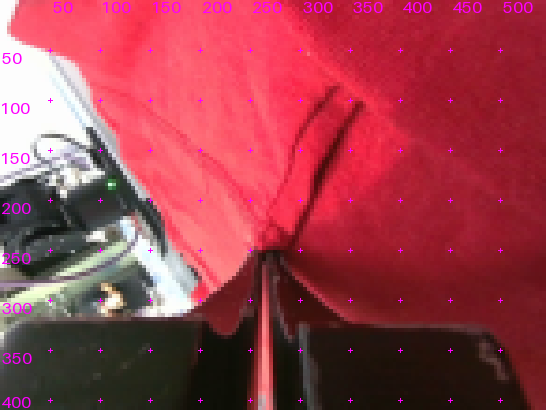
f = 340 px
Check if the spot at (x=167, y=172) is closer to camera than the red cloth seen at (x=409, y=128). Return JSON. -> {"answer": false}
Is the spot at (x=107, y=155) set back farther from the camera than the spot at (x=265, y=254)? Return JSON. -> {"answer": true}
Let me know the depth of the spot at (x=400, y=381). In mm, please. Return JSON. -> {"answer_mm": 30}
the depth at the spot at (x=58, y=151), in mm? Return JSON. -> {"answer_mm": 696}
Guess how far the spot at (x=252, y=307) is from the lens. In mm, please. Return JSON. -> {"answer_mm": 83}
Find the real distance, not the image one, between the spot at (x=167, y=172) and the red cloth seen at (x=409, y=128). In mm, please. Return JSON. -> {"answer_mm": 186}
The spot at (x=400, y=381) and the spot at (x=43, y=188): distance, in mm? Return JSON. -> {"answer_mm": 481}
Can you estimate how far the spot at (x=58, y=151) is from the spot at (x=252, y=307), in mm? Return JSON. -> {"answer_mm": 772}
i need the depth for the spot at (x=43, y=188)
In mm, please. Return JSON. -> {"answer_mm": 409}
